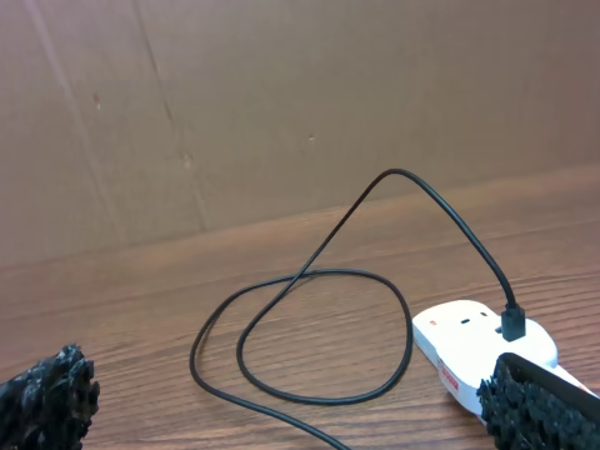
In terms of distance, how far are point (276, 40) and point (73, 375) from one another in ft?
1.755

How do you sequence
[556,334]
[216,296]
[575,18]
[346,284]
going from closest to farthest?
[556,334], [346,284], [216,296], [575,18]

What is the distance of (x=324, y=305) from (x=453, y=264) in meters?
0.147

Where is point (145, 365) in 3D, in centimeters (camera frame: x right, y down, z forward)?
(-14.9, 13.6, 38.9)

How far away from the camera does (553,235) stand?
1.475ft

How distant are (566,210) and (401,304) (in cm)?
26.1

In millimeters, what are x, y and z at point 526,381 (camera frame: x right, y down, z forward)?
(46, 32, 81)

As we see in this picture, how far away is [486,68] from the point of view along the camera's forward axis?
0.552 m

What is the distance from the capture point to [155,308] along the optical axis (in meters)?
0.478

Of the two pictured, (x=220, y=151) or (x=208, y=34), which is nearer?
(x=208, y=34)

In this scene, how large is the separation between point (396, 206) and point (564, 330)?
11.69 inches

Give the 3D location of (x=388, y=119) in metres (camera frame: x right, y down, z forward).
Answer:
(0.126, -0.151, 0.582)

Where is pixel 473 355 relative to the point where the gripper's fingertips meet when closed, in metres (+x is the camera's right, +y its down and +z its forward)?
(0.111, 0.049, 0.164)

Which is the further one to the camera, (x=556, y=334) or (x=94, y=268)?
(x=94, y=268)

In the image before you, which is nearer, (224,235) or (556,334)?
(556,334)

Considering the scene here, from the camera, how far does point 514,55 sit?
545 mm

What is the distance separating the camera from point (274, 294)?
455mm

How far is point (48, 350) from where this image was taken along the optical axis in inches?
17.45

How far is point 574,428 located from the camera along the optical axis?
0.068 meters

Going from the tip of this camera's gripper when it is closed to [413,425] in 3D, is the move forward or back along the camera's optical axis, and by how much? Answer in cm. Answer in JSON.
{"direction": "forward", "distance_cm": 18.3}

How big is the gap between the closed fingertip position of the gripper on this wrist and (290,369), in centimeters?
26.9

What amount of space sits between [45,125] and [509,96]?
671 mm

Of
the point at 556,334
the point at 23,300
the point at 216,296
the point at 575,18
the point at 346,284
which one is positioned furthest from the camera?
the point at 23,300

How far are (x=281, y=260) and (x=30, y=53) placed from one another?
450 millimetres

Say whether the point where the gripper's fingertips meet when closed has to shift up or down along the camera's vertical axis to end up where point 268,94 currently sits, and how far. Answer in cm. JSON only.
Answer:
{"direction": "up", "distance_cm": 21.8}

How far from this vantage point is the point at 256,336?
1.295 ft

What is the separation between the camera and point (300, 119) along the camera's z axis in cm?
58.3
